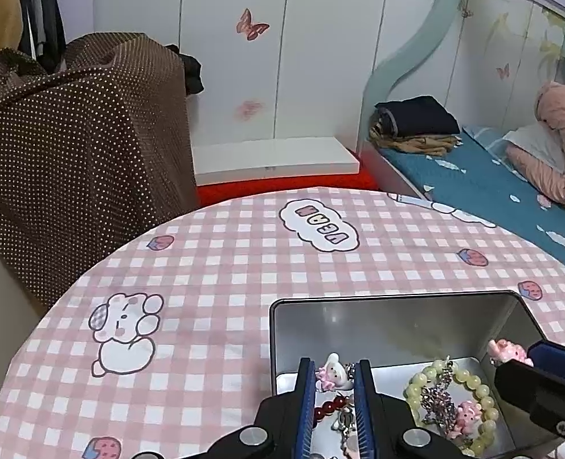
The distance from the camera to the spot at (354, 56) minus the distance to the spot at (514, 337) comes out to 1.14 metres.
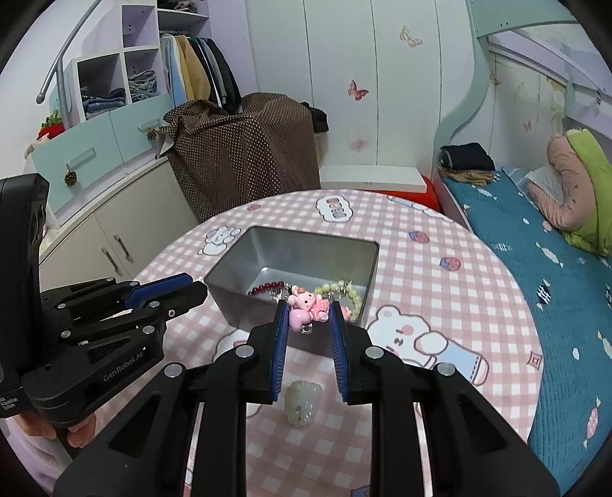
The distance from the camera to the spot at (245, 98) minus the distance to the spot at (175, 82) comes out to 0.41 metres.
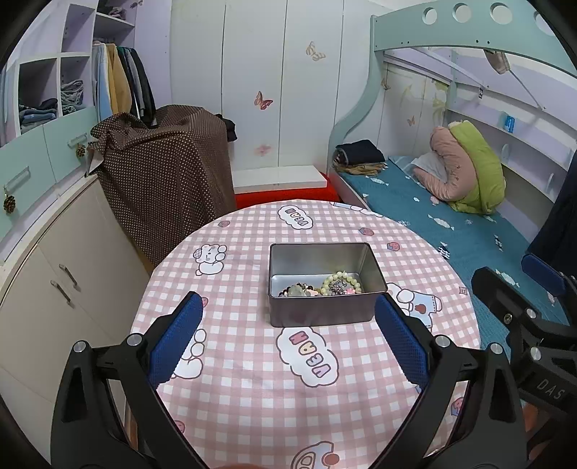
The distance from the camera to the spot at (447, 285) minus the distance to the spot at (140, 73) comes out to -0.47 metres.
